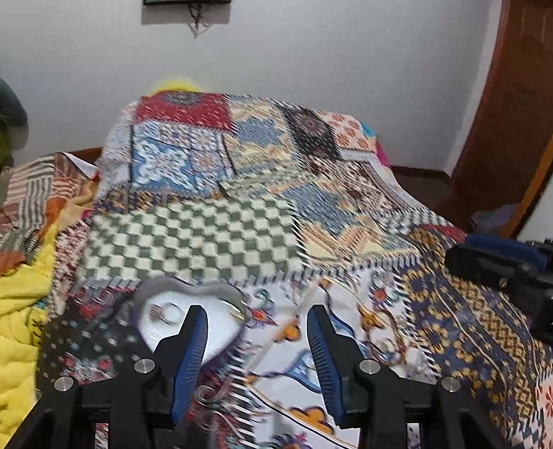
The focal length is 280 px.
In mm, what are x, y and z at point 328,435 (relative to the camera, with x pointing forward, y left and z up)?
(173, -44, -165)

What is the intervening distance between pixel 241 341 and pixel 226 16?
4.565 feet

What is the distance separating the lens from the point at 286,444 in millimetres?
162

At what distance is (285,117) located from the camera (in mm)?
729

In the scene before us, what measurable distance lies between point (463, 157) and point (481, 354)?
2.192 m

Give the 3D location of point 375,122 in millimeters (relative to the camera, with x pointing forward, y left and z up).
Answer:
(1704, -657, 677)

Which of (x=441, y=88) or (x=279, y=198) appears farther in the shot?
(x=441, y=88)

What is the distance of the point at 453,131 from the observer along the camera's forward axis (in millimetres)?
1888

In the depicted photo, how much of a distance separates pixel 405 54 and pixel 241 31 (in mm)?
1011

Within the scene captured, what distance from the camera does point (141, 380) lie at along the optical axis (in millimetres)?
63

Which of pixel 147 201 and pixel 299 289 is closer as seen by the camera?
pixel 299 289

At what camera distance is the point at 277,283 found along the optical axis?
0.284 m

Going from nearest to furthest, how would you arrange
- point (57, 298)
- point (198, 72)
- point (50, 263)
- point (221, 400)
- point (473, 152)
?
point (221, 400) → point (57, 298) → point (50, 263) → point (198, 72) → point (473, 152)

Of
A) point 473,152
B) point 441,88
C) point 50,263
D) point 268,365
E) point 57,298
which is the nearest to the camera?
point 268,365

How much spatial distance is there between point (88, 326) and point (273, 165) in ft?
1.559

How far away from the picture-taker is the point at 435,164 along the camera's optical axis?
2.095 metres

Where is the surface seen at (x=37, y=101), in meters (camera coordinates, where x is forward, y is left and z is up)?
(0.953, 1.215, 0.674)

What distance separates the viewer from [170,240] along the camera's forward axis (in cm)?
29.8

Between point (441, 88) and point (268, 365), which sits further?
point (441, 88)

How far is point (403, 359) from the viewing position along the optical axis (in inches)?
9.52

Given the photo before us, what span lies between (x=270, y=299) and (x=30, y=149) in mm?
1679

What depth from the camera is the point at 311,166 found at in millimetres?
653

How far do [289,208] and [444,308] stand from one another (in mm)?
235
